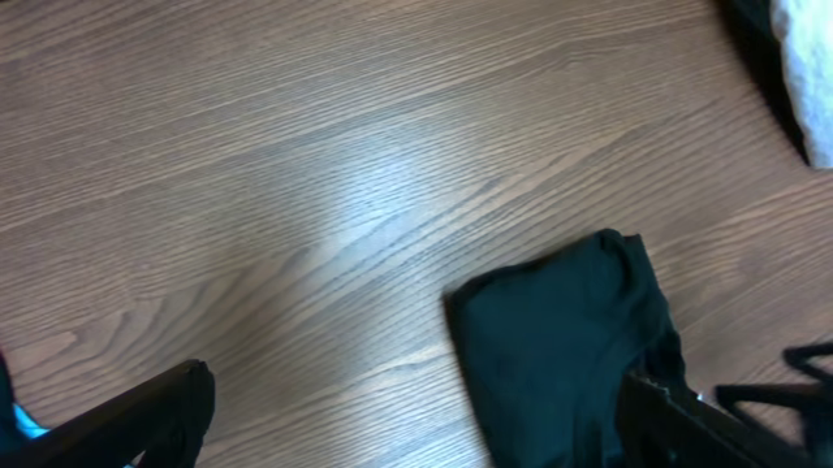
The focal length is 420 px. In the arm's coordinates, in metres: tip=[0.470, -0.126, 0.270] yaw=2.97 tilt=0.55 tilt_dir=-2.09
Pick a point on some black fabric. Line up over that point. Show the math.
Black fabric: at (560, 320)
Going straight down, the gripper lands at: (350, 291)
Error right in the picture ~ 0.183 m
Error up in the picture ~ -0.024 m
Picture right, in the arm's axes = (cos(yaw), sin(yaw)) = (cos(2.97), sin(2.97)) = (-0.985, 0.171)
Picture up, in the arm's axes = (-sin(yaw), cos(yaw)) = (-0.171, -0.985)
Move = error right * picture right + error up * picture up = 0.183 * (-0.985, 0.171) + (-0.024) * (-0.171, -0.985) = (-0.176, 0.055) m
Target = tip + move = (0.470, -0.126) + (-0.176, 0.055) = (0.294, -0.071) m
Distance to move = sqrt((-0.176)**2 + 0.055**2) = 0.184 m
Lined up already (within 0.02 m)? 0.184 >= 0.02, so no
